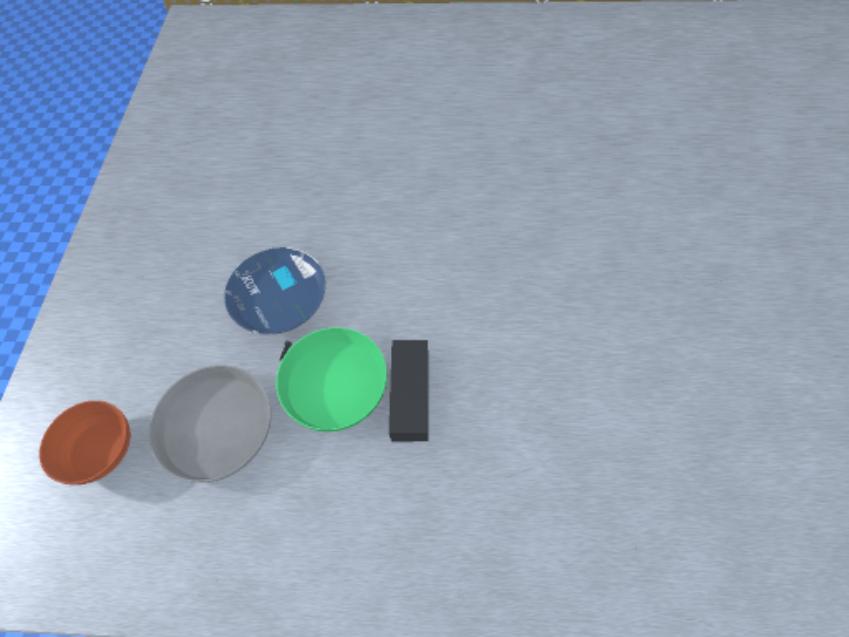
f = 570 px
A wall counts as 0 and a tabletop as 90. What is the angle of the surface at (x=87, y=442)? 89°
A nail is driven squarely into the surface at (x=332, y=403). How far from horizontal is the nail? 90°
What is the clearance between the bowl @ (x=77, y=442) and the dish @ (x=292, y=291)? 161 mm
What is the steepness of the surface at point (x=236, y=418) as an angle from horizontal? 0°
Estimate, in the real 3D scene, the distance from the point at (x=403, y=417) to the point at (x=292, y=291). 240 mm
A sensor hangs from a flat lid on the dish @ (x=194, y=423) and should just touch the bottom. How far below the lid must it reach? 20 mm
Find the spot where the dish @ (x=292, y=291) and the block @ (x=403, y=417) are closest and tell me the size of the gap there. 110 mm
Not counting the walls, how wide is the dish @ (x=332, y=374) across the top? 126 mm
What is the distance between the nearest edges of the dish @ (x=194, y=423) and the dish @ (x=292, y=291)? 50 mm
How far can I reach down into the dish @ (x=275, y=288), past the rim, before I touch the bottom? 15 mm
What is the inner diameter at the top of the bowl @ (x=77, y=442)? 90 mm
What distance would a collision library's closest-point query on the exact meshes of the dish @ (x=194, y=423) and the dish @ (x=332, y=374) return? 11 mm
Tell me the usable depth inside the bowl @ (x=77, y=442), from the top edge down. 30 mm
